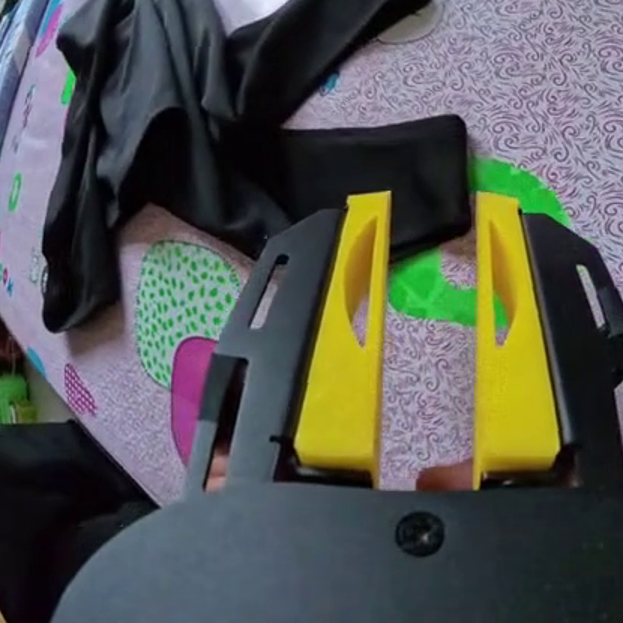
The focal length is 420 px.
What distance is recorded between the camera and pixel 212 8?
13.13 inches

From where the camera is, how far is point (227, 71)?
31.5cm

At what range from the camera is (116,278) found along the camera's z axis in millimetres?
420

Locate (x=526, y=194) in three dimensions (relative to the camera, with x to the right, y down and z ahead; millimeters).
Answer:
(105, -55, 184)

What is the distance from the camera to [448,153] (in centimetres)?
20.2

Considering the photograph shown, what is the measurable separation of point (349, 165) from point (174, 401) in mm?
250

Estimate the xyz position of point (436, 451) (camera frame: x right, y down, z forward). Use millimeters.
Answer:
(66, 81, 229)

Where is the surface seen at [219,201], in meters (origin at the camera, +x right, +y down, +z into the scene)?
(-0.070, -0.078, 0.310)

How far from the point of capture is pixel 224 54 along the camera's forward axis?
31.7 centimetres

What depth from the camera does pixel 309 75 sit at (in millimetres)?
262

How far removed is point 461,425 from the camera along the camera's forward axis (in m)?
0.22

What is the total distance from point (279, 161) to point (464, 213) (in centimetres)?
13.8

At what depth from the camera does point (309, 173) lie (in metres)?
0.26

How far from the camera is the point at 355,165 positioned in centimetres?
24.0
